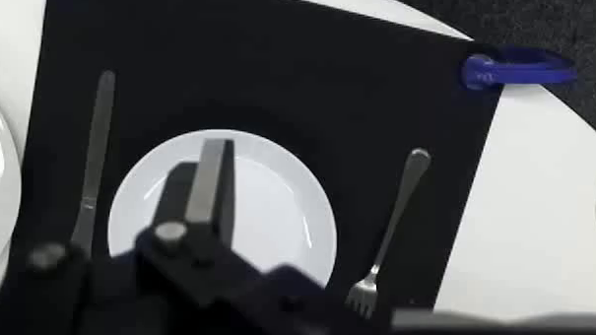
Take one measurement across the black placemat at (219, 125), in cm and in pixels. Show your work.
True size ≈ 37.2 cm
Edges: (33, 96), (475, 167)
Size in pixels = √((475 − 33)² + (167 − 96)²) = 448 px
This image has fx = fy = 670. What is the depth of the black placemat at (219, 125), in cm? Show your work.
Distance = focal length × true size ÷ size in pixels = 670 × 37.2 ÷ 448 = 55.6 cm
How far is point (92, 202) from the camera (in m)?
0.578
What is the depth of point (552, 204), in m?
0.563
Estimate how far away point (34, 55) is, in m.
0.555
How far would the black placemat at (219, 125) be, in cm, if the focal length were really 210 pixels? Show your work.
Distance = focal length × true size ÷ size in pixels = 210 × 37.2 ÷ 448 = 17.4 cm
